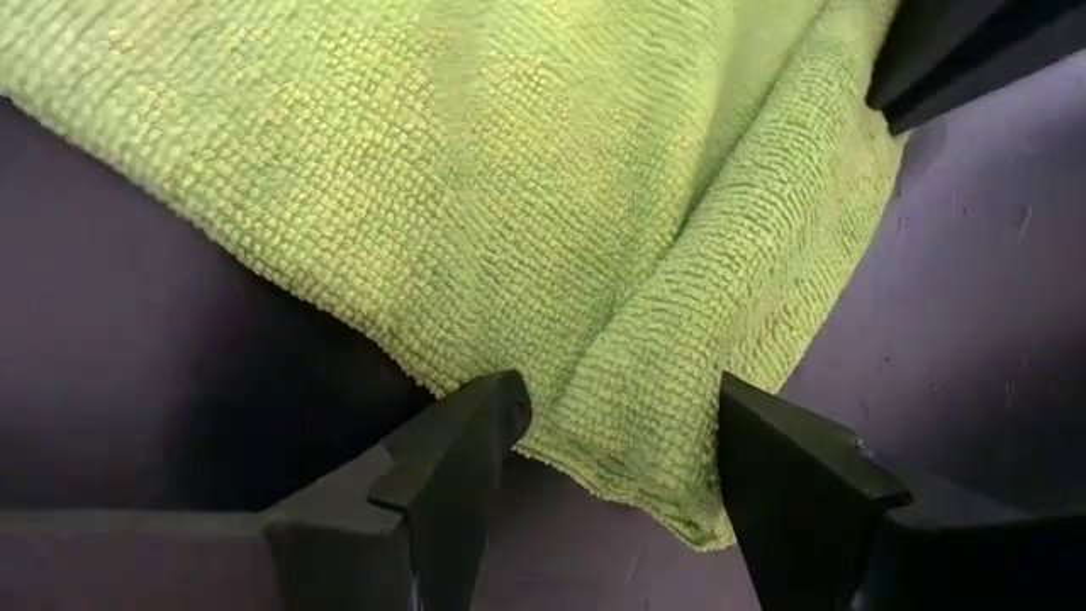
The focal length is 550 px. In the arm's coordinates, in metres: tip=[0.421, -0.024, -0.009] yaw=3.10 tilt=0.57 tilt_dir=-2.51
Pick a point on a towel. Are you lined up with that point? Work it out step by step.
Towel: pixel (560, 185)
Spot straight below the gripper: (598, 406)
Offset right in the image ≈ -0.010 m
Offset up in the image ≈ 0.043 m
Image right, in the arm's axes = (cos(yaw), sin(yaw)) = (cos(3.10), sin(3.10)) = (-0.999, 0.042)
Image up, in the arm's axes = (-sin(yaw), cos(yaw)) = (-0.042, -0.999)
Move = offset right * image right + offset up * image up = -0.010 * (-0.999, 0.042) + 0.043 * (-0.042, -0.999) = (0.008, -0.043) m
Target = tip + move = (0.421, -0.024) + (0.008, -0.043) = (0.429, -0.067) m
Distance to move = sqrt(0.008^2 + (-0.043)^2) = 0.044 m
Lined up (within 0.02 m)? 0.044 >= 0.02, so no
